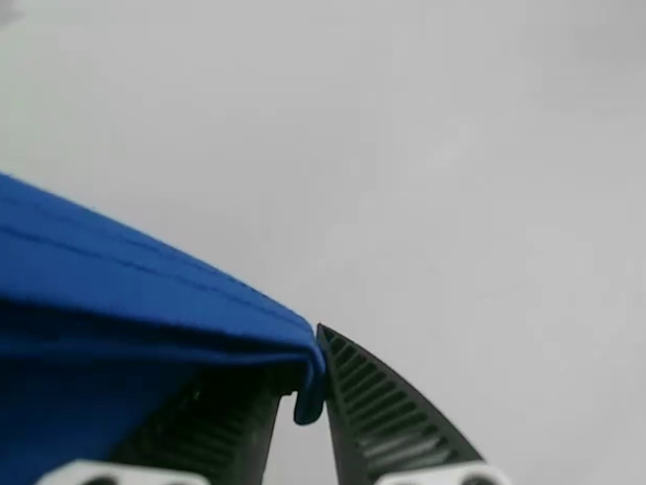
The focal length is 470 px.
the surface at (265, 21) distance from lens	460 mm
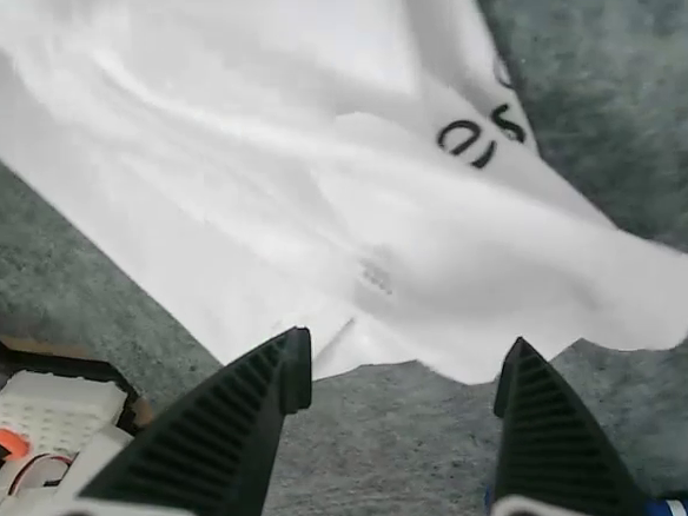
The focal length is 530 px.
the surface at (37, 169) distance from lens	174 mm
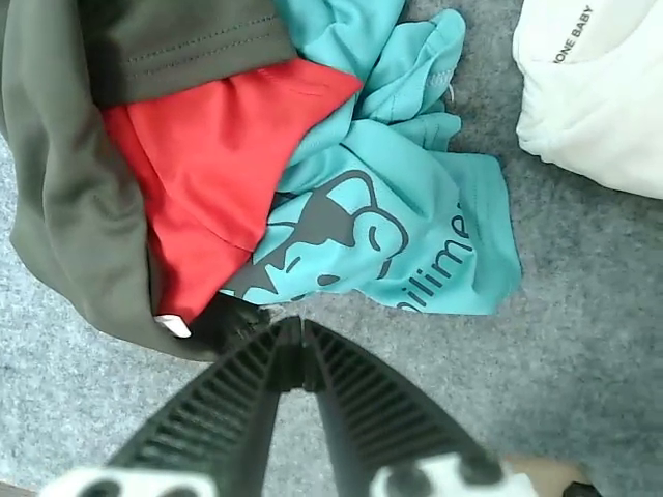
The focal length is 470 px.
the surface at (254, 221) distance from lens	207 mm
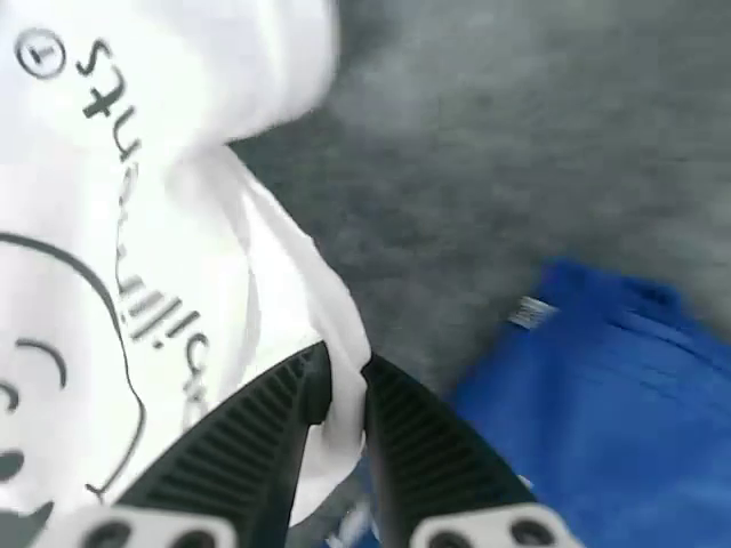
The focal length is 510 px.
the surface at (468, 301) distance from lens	183 mm
